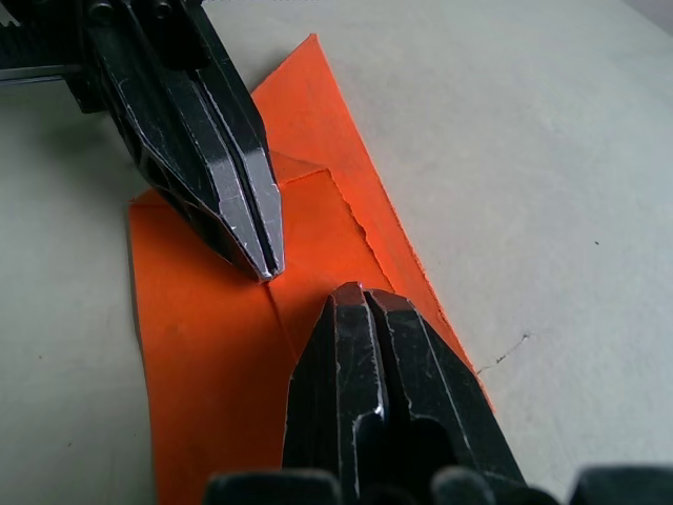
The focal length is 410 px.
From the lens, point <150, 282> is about 4.2 inches away.
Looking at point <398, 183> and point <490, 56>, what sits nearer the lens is point <398, 183>.
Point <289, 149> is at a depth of 5.4 inches.
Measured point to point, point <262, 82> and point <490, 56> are 4.7 inches apart.
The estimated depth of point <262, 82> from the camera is 5.9 inches.
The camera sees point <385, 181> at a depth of 5.4 inches.
